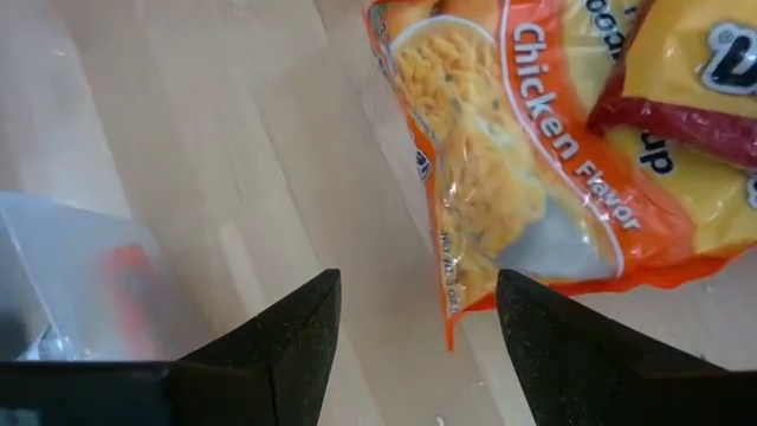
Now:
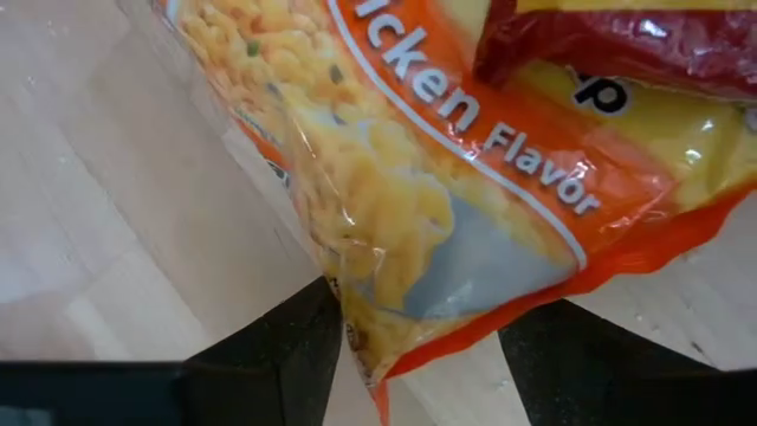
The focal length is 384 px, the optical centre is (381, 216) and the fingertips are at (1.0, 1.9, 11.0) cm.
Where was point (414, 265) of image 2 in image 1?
[513, 231]
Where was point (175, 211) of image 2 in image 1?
[323, 173]
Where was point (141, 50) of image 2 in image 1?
[331, 58]
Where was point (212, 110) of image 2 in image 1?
[373, 110]
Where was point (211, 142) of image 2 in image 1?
[365, 134]
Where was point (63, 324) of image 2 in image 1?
[211, 241]
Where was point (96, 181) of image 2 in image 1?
[269, 141]
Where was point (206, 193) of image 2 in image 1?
[351, 167]
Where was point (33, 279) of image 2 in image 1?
[201, 203]
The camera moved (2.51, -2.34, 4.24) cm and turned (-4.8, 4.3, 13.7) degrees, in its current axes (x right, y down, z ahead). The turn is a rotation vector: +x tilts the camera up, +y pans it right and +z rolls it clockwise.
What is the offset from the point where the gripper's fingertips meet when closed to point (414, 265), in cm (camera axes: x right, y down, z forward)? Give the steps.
In image 1: (513, 231)
Lens distortion: small
Without the rotation = (513, 231) rotated by (4.8, -4.3, -13.7) degrees = (478, 171)
Parallax in y = 171 - 265 = -94 px
Pixels from centre = 171 - 216 = -45 px
Depth = (focal length · move down - pixels from centre · move ahead) / parallax = (384 · (-2.34) - (-45) · 4.24) / (-94) = (-898.56 - (-190.8)) / (-94) = -707.76 / (-94) = 7.5 cm
Right of the camera = (x - centre x) · depth / focal length = (414 - 381) · 7.5 / 384 = 0.6 cm
Down from the camera = (y - centre y) · depth / focal length = (265 - 216) · 7.5 / 384 = 1.0 cm
From the fingertips = (right, down, depth) - fingertips = (0.6, 1.0, 7.5) - (1.0, 1.9, 11.0) = (-0.4, -0.9, -3.5) cm
Would the fingertips close on that exact spot? no
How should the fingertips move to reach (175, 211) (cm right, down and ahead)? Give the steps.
In image 1: (323, 173)
Lens distortion: small
Without the rotation = (323, 173) rotated by (4.8, -4.3, -13.7) degrees = (280, 158)
Parallax in x = 280 - 175 = 105 px
Pixels from centre = 280 - 381 = -101 px
Depth = (focal length · move right - pixels from centre · move ahead) / parallax = (384 · 2.51 - (-101) · 4.24) / 105 = (963.84 - (-428.24)) / 105 = 1392.08 / 105 = 13.3 cm
Right of the camera = (x - centre x) · depth / focal length = (175 - 381) · 13.3 / 384 = -7.1 cm
Down from the camera = (y - centre y) · depth / focal length = (211 - 216) · 13.3 / 384 = -0.2 cm
From the fingertips = (right, down, depth) - fingertips = (-7.1, -0.2, 13.3) - (1.0, 1.9, 11.0) = (-8.1, -2.1, 2.3) cm
Would the fingertips close on that exact spot? no
